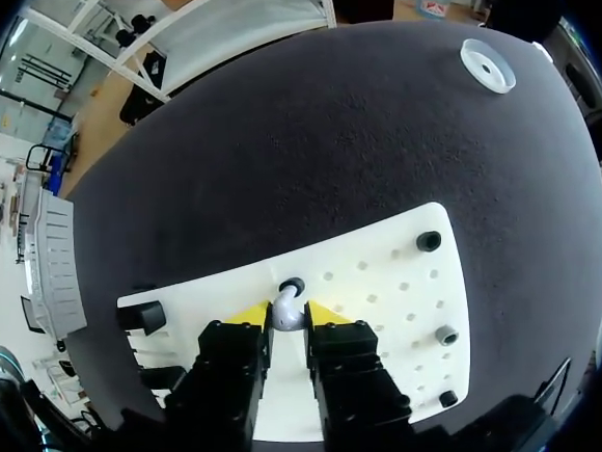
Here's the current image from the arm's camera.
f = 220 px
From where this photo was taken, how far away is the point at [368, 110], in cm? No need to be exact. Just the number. 13
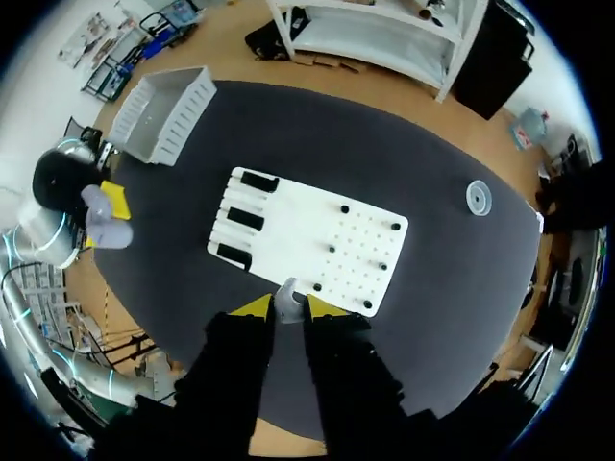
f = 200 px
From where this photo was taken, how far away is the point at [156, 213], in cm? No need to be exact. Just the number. 38
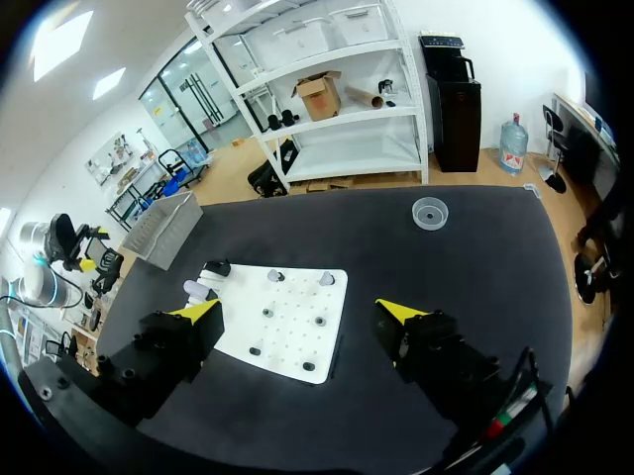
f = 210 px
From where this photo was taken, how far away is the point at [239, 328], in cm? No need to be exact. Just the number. 29
